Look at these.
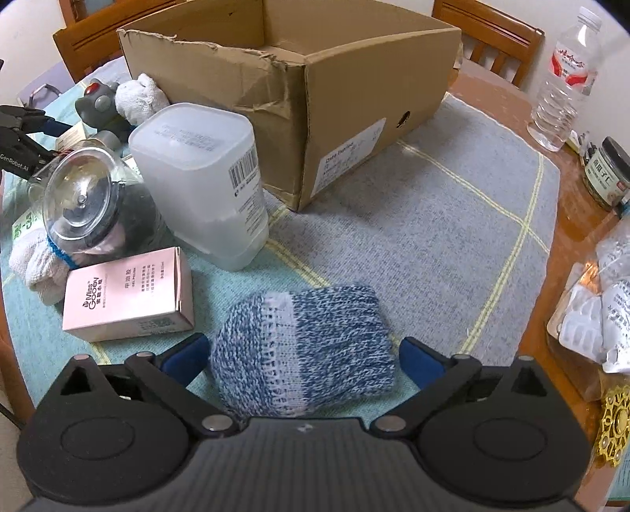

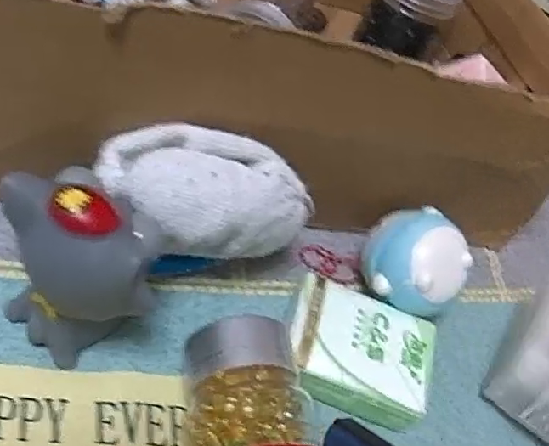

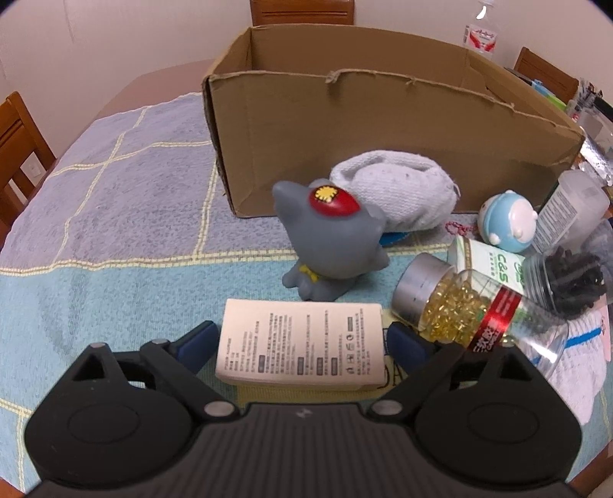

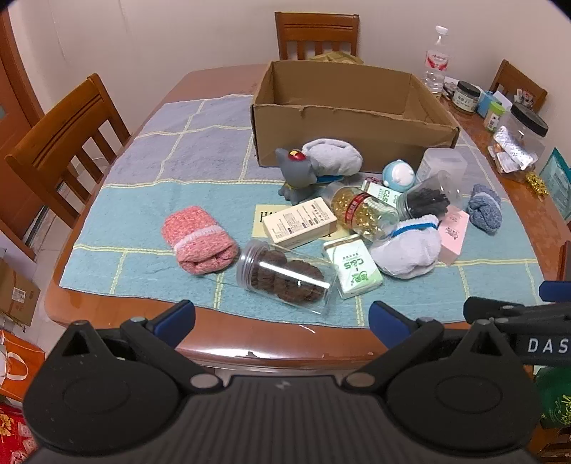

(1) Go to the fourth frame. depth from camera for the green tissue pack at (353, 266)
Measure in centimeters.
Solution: ~27.4 centimeters.
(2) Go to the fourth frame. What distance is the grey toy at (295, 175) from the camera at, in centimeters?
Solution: ~30.9 centimeters.
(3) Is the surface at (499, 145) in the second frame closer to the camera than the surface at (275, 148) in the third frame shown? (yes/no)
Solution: No.
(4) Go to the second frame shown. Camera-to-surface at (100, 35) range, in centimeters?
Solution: ~19.5 centimeters.
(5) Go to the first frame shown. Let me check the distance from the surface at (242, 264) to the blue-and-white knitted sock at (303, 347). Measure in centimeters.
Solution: ~7.6 centimeters.
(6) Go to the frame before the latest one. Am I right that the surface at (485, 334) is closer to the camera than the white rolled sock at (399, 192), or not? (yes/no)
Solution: Yes.
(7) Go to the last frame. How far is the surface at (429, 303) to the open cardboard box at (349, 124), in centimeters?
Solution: ~24.1 centimeters.
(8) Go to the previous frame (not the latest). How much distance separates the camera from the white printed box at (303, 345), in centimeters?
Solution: ~12.3 centimeters.
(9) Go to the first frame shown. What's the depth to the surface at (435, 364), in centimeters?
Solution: ~9.8 centimeters.
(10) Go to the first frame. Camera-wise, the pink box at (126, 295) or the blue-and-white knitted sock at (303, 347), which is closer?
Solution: The blue-and-white knitted sock.
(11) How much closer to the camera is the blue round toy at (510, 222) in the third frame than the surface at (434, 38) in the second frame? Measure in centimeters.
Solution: 22.8 centimeters.
